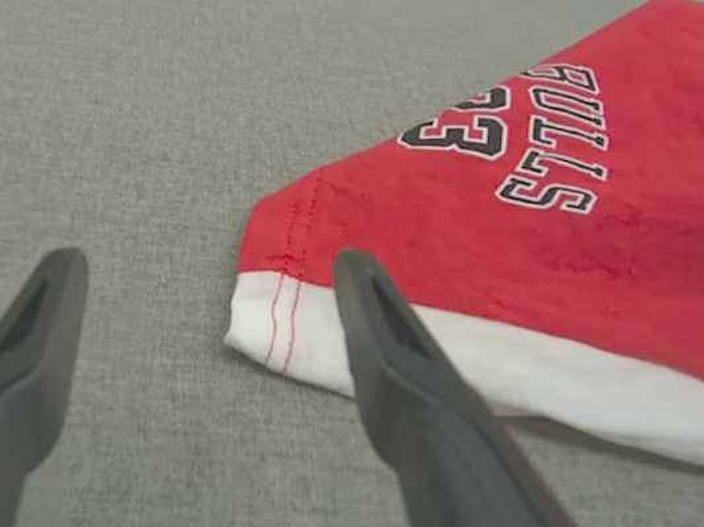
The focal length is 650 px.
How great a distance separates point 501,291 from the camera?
0.20m

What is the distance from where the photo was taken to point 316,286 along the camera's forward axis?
18.5 centimetres

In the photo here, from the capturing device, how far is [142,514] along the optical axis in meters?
0.14

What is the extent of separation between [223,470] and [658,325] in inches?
5.10

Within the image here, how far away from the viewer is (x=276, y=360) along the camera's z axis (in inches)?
6.75

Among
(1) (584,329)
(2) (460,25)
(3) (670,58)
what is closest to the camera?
(1) (584,329)

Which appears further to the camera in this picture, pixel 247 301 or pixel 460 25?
pixel 460 25

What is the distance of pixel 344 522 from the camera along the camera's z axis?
0.16 meters

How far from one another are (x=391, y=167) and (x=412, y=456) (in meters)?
0.14

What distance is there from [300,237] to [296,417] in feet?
0.18

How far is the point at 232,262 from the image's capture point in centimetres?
19.1

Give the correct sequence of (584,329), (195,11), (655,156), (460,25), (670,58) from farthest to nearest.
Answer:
(460,25) → (195,11) → (670,58) → (655,156) → (584,329)

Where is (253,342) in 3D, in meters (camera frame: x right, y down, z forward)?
(-0.026, 0.021, 0.171)

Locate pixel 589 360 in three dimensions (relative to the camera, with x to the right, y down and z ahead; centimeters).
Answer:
(6.3, 2.6, 19.3)

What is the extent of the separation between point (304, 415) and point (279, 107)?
12.9 centimetres

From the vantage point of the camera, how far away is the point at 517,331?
190mm

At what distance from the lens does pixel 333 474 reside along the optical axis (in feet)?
0.53

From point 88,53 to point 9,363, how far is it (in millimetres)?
201

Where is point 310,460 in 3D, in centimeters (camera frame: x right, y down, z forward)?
(-1.0, 4.8, 16.2)

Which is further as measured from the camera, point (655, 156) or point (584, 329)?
point (655, 156)

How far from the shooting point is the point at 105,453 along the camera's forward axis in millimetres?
145

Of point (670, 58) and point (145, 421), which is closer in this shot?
point (145, 421)

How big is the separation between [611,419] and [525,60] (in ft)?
0.69
